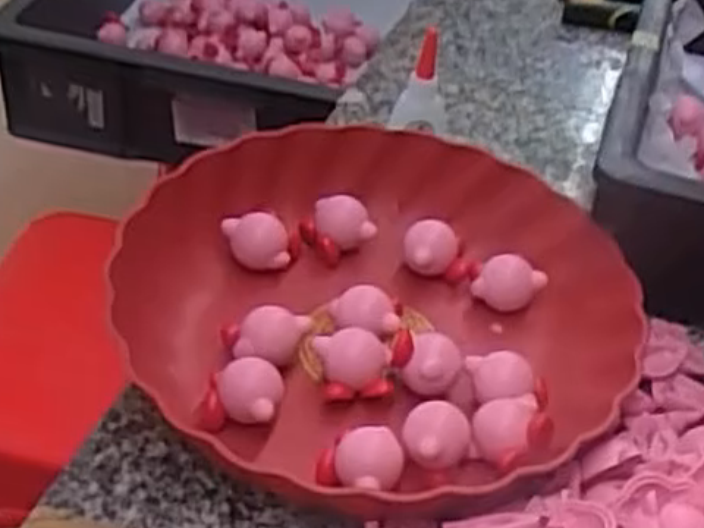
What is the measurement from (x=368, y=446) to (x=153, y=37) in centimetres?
78.2

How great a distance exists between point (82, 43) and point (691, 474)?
0.68 m

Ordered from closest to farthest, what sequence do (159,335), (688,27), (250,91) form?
(159,335)
(688,27)
(250,91)

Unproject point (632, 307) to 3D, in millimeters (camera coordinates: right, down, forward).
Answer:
(130, 20, 488)

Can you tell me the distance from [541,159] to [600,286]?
0.16 m

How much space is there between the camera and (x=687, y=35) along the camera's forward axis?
27.90 inches

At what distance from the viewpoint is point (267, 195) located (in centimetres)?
53.6

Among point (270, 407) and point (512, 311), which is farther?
point (512, 311)

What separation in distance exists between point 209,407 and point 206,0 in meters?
0.73

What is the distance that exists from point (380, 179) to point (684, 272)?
0.536ft

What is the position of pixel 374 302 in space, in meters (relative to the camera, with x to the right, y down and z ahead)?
(0.011, 0.018, 0.501)

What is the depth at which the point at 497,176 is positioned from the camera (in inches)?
22.13

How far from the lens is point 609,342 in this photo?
487 millimetres

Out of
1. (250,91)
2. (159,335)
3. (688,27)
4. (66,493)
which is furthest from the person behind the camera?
(250,91)

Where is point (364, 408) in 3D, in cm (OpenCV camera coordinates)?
(0.6, 6.5, 47.9)

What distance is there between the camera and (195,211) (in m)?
0.53

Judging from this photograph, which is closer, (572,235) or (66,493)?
(66,493)

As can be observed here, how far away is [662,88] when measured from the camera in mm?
618

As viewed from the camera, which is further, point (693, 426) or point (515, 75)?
point (515, 75)

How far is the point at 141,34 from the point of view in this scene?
1.14 metres

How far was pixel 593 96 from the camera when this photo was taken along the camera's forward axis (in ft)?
2.24

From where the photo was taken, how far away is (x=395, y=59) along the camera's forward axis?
0.70m

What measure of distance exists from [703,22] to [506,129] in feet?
0.54
